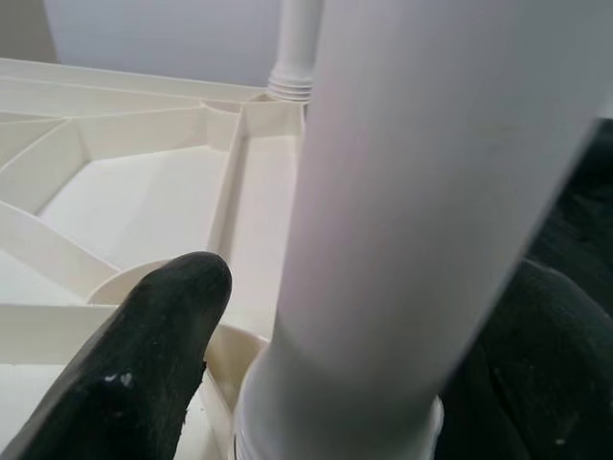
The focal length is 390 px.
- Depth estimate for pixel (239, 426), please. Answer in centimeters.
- 8.5 cm.
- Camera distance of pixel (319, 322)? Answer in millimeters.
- Somewhere near 62 mm.
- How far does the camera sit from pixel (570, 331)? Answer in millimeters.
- Maybe 63 mm.
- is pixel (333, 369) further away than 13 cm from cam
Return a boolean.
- False
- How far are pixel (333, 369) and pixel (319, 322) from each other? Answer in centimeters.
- Roughly 1.0 cm in a straight line.
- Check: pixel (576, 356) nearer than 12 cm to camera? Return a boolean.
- True
